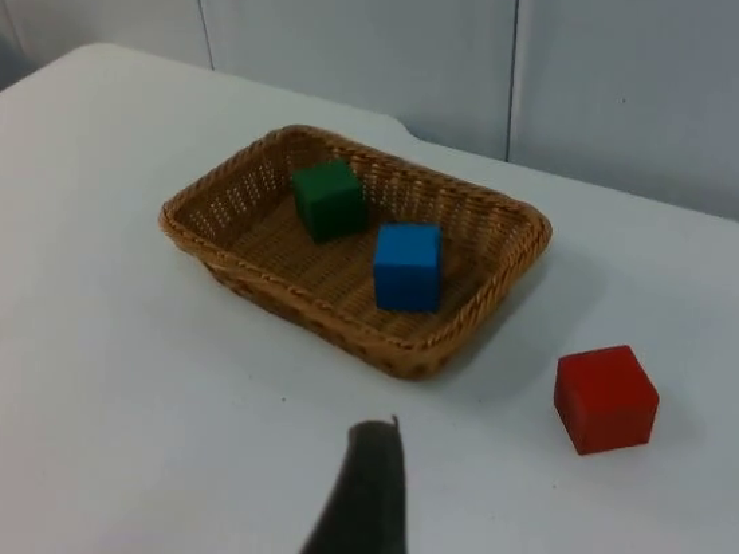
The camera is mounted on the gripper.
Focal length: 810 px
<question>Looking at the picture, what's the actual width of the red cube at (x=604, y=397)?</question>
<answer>6.7 centimeters</answer>
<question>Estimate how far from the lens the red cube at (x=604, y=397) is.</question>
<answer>53.1 centimeters</answer>
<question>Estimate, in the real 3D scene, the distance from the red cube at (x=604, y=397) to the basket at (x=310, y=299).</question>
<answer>21.2 centimeters</answer>
